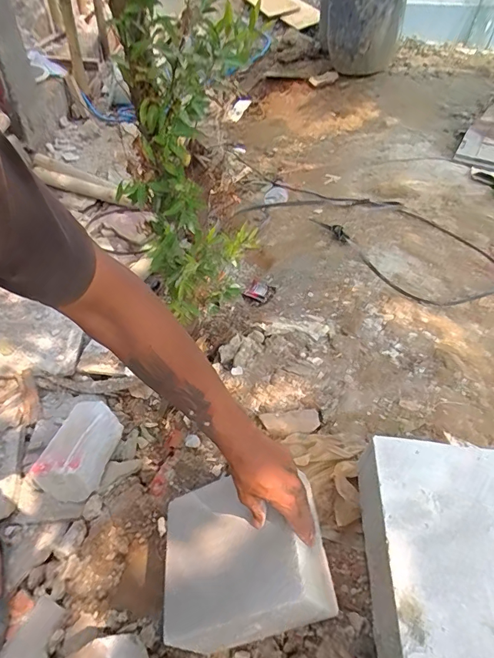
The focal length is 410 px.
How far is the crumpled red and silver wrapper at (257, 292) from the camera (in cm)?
125.0
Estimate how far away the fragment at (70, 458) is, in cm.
90.3
